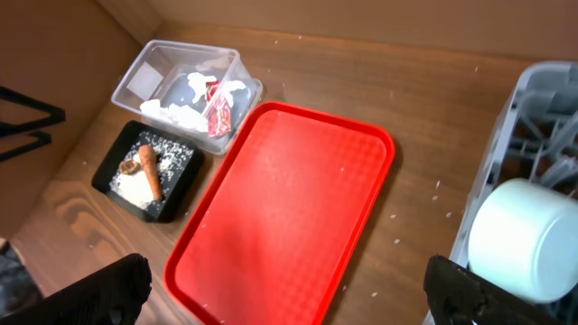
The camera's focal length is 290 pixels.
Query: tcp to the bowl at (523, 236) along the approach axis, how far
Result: around 13.0 cm
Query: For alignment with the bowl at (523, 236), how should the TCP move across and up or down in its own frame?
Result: 20.4 cm right, 9.2 cm down
